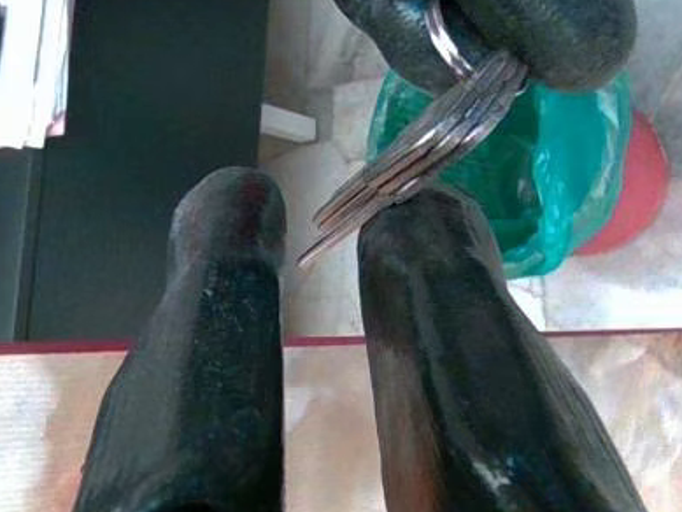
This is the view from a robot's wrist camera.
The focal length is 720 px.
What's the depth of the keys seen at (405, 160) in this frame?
Roughly 9.2 centimeters

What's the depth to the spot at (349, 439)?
Roughly 21.6 centimeters

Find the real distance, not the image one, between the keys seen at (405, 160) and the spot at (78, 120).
Roughly 73.7 centimeters

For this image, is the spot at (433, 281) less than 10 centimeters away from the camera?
Yes

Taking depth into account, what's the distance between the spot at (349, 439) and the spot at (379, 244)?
Roughly 13.6 centimeters

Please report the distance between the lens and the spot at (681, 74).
Roughly 83.1 centimeters

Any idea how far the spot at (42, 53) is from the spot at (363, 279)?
Roughly 69.6 centimeters

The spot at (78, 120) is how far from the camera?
Roughly 75.0 centimeters

